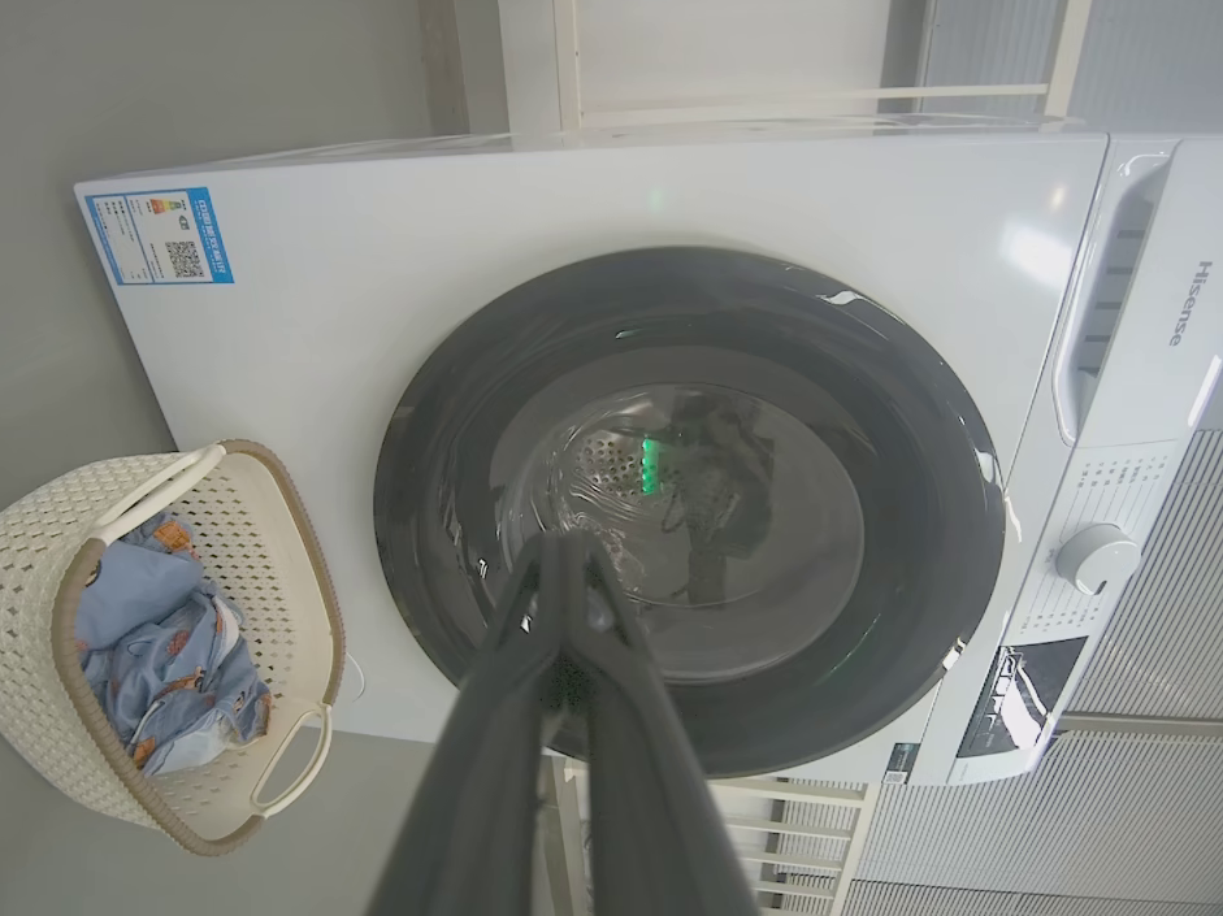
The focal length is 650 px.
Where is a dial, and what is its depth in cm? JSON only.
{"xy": [1094, 558], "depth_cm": 46.0}
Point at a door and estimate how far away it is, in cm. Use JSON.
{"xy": [451, 502], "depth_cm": 50.7}
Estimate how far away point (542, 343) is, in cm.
43.4
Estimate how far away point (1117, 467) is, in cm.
43.8
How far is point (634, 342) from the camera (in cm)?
43.2
